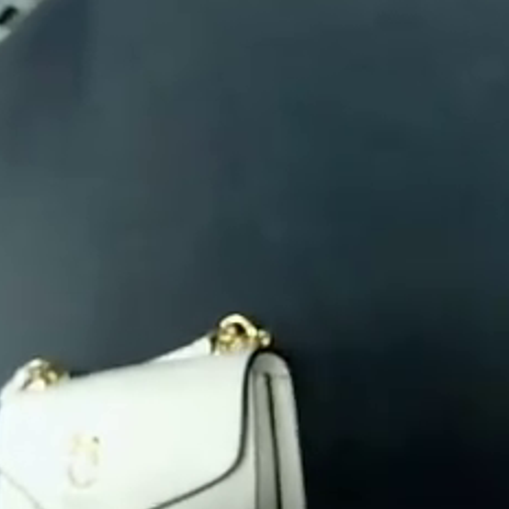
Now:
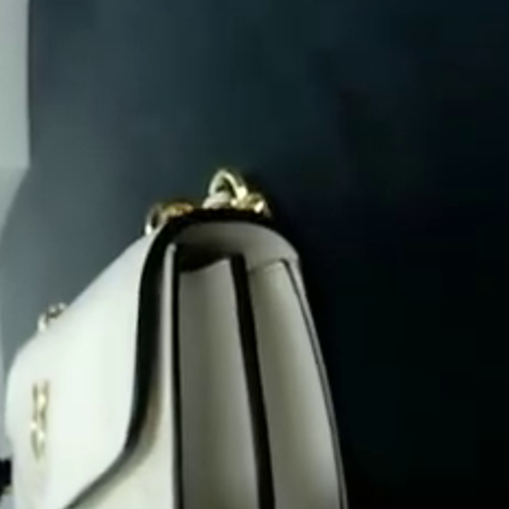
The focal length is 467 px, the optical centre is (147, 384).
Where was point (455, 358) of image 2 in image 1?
[340, 424]
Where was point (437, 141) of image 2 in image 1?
[344, 320]
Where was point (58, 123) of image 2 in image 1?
[14, 203]
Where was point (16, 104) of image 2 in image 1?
out of view
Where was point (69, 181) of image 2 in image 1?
[24, 259]
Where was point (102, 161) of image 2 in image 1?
[72, 255]
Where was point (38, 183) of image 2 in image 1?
out of view
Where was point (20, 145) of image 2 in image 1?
out of view
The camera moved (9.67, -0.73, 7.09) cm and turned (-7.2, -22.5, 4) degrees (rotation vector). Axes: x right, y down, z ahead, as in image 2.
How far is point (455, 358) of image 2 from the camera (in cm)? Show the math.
Same point in image 1: (340, 424)
Lens distortion: too large to triangulate
Estimated depth ≈ 8.6 cm
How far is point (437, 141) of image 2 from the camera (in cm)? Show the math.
Same point in image 1: (344, 320)
Lens distortion: too large to triangulate
Estimated depth ≈ 7.9 cm
